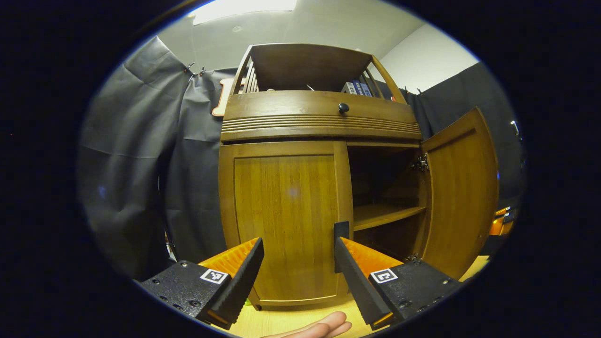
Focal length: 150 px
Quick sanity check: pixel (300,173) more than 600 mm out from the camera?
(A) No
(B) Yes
A
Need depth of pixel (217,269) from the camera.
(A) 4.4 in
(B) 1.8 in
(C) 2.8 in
C
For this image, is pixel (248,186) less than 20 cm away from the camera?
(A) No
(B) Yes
A
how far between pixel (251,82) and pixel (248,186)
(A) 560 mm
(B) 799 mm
A
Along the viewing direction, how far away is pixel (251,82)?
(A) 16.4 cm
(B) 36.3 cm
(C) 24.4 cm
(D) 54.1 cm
D
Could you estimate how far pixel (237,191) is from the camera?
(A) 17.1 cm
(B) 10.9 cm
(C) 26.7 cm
C
